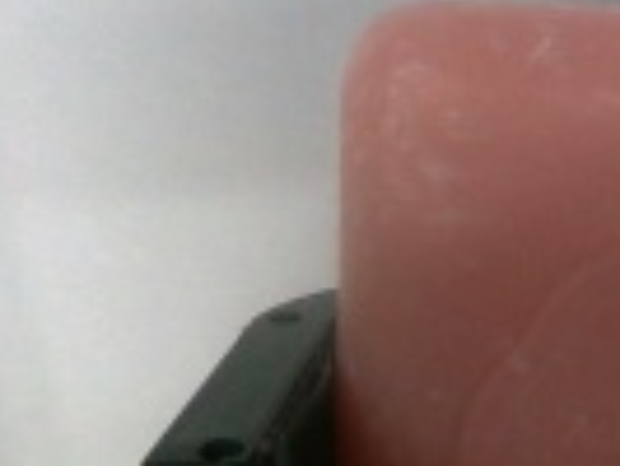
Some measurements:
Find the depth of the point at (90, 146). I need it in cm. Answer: 16 cm
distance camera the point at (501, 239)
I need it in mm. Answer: 66 mm
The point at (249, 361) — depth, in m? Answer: 0.08 m
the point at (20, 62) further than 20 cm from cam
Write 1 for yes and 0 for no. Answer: 0
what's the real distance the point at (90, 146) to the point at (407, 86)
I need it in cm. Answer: 10 cm
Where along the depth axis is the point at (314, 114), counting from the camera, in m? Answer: 0.15 m
